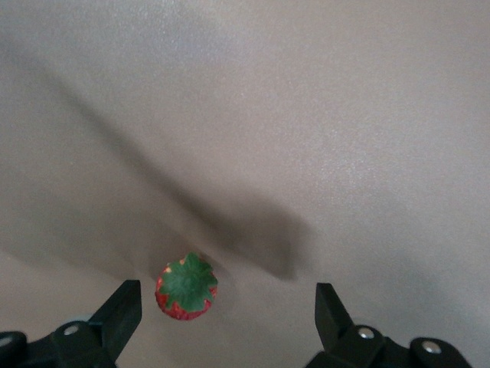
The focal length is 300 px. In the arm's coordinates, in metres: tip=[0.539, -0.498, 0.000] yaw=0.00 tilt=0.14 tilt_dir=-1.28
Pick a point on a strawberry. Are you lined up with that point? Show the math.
Strawberry: at (186, 283)
Where the gripper would land: (228, 295)
Gap right in the image ≈ -0.020 m
Gap up in the image ≈ 0.018 m
Image right, in the arm's axes = (cos(yaw), sin(yaw)) = (cos(0.00), sin(0.00)) = (1.000, 0.000)
Image up, in the arm's axes = (-sin(yaw), cos(yaw)) = (0.000, 1.000)
Move = gap right × image right + gap up × image up = -0.020 × (1.000, 0.000) + 0.018 × (0.000, 1.000) = (-0.020, 0.018) m
Target = tip + move = (0.539, -0.498) + (-0.020, 0.018) = (0.519, -0.480) m
Length of the move = √((-0.020)² + 0.018²) = 0.027 m
Lined up (within 0.02 m)? 0.027 ≥ 0.02, so no
